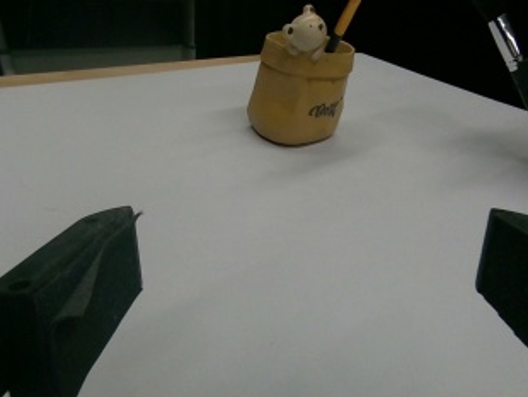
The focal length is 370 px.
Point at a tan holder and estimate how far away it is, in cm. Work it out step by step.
Pixel: (298, 91)
Edges: (286, 144), (307, 54)
Apparent size = √((307 - 286)² + (144 - 54)²) = 92 px
True size ≈ 7.1 cm
Distance = focal length × true size / apparent size = 370 × 7.1 / 92 = 28.6 cm
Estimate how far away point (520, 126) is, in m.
0.44
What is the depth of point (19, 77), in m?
0.41
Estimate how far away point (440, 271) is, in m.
0.21
